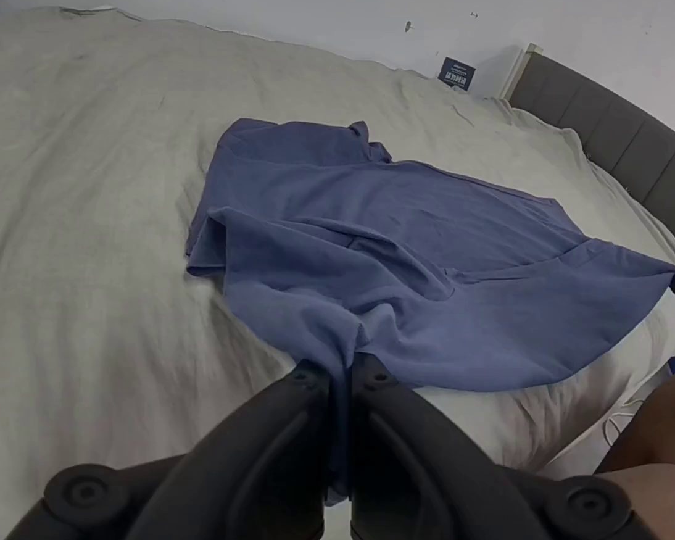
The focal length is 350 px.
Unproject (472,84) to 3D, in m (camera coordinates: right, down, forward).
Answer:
(0.603, -0.805, 1.318)

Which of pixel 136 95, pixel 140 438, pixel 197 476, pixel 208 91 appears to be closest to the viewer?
pixel 197 476

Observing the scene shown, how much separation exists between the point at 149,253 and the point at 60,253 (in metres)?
0.072

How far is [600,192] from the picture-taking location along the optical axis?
80.7cm

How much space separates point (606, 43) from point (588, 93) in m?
0.888

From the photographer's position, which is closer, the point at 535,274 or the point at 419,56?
the point at 535,274

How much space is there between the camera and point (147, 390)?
185 millimetres

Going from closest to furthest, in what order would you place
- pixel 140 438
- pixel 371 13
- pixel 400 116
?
pixel 140 438 < pixel 400 116 < pixel 371 13

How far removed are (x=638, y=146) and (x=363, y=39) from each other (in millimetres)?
1038

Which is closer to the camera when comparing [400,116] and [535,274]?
[535,274]

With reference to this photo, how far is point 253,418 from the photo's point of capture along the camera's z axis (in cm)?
7.8

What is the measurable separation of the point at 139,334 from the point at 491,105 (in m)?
1.390

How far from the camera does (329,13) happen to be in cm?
96.8

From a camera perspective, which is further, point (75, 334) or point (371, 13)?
point (371, 13)

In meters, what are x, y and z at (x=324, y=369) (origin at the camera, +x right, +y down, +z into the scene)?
(-0.004, 0.031, 0.107)

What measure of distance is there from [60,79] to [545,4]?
1782 mm

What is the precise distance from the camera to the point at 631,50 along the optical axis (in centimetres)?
133.4

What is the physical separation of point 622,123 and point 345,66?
0.955 meters

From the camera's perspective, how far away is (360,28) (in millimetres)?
1032

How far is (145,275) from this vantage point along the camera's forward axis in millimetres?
234

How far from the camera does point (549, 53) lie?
1267 mm

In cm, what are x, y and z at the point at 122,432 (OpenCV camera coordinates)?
(-12.0, 9.7, 16.3)

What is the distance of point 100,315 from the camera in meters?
0.201
